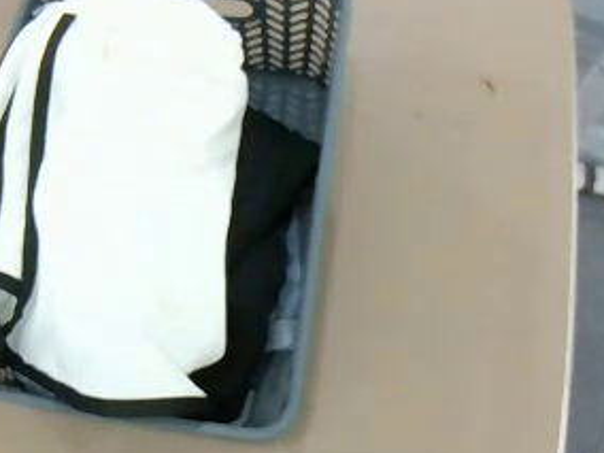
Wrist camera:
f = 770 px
<question>Please report the distance between the lens and the spot at x=66, y=22. Use cm.</question>
<answer>43.5</answer>
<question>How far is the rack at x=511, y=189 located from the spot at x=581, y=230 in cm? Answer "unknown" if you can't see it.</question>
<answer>unknown</answer>
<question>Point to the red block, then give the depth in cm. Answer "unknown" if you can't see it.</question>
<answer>unknown</answer>
